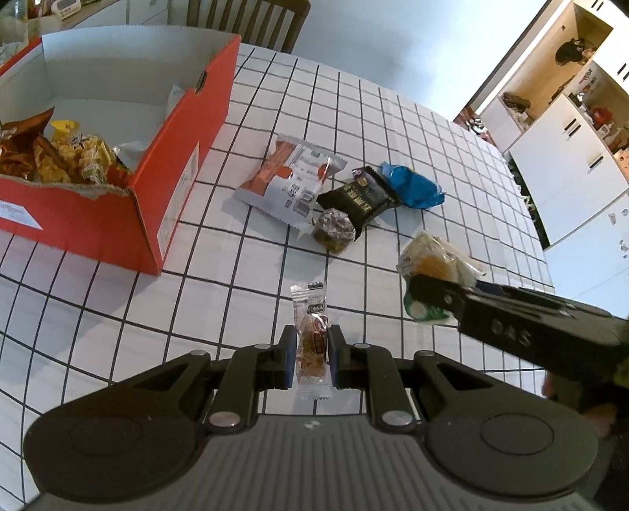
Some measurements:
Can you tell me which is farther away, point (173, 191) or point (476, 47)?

point (476, 47)

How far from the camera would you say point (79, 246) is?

16.9 centimetres

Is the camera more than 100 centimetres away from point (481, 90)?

yes

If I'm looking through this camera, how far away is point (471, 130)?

216.0 centimetres

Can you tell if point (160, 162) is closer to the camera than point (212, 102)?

yes

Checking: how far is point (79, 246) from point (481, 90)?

324.8 centimetres

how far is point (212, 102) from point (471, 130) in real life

268.4 centimetres

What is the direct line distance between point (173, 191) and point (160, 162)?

4.6 centimetres

